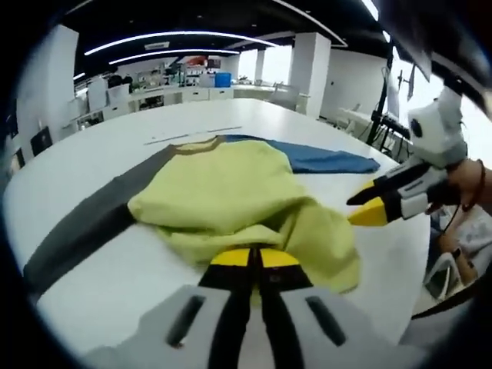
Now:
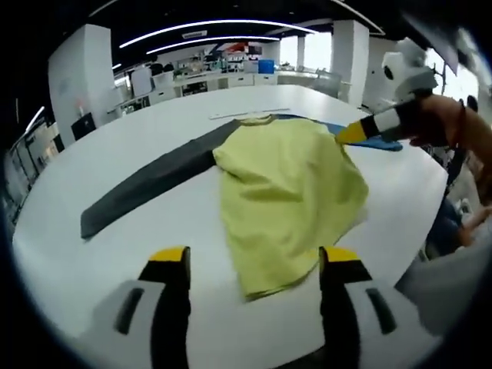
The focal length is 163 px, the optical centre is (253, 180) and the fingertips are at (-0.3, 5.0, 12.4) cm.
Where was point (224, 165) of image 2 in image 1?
[149, 218]
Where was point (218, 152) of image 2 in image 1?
[137, 203]
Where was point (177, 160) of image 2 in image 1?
[95, 211]
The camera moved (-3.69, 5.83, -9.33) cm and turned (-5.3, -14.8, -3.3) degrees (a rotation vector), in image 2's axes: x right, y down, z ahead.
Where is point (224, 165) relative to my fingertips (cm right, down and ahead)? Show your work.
Same point in image 1: (149, 218)
Lens distortion: too large to triangulate
Depth by eye ≈ 27.5 cm
Right of the camera = (x - centre x) × depth / focal length = (224 - 253) × 27.5 / 163 = -4.9 cm
Down from the camera = (y - centre y) × depth / focal length = (165 - 180) × 27.5 / 163 = -2.5 cm
From the fingertips = (right, down, depth) - fingertips = (-4.9, -2.5, 27.5) - (-0.3, 5.0, 12.4) = (-4.6, -7.5, 15.1) cm
Between the fingers? no
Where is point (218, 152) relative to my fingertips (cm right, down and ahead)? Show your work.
Same point in image 1: (137, 203)
Lens distortion: too large to triangulate
Depth by eye ≈ 28.9 cm
Right of the camera ≈ -6.3 cm
Down from the camera ≈ -5.1 cm
From the fingertips = (right, down, depth) - fingertips = (-6.3, -5.1, 28.9) - (-0.3, 5.0, 12.4) = (-6.0, -10.1, 16.5) cm
Between the fingers? no
